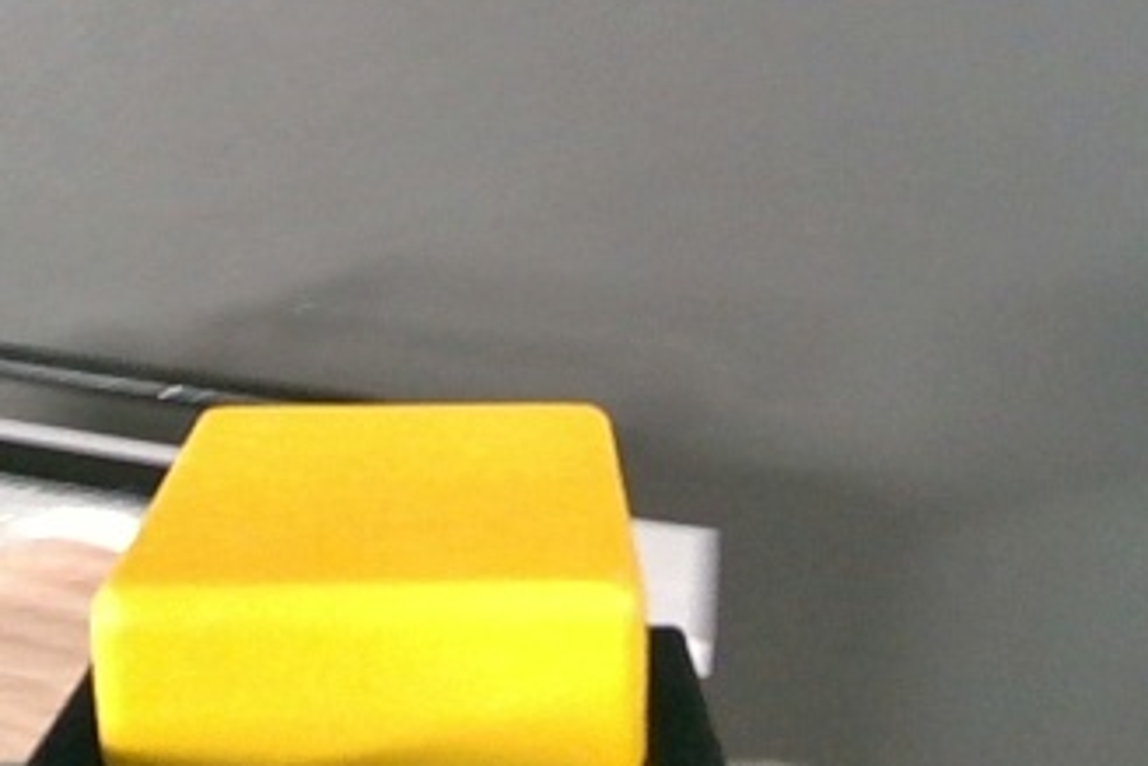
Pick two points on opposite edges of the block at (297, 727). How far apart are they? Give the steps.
Actual span ≈ 5.0 cm
Opposite edges: (99, 727), (649, 727)
Span in pixels = 649 − 99 = 550 px
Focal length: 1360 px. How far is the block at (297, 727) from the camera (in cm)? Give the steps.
Distance from the camera = focal length × actual span / span in pixels = 1360 × 5.0 / 550 = 12.4 cm
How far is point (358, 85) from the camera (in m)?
0.490
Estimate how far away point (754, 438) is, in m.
0.487
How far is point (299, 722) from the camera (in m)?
0.121
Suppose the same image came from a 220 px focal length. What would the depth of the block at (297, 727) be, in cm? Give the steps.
Distance from the camera = focal length × actual span / span in pixels = 220 × 5.0 / 550 = 2.0 cm
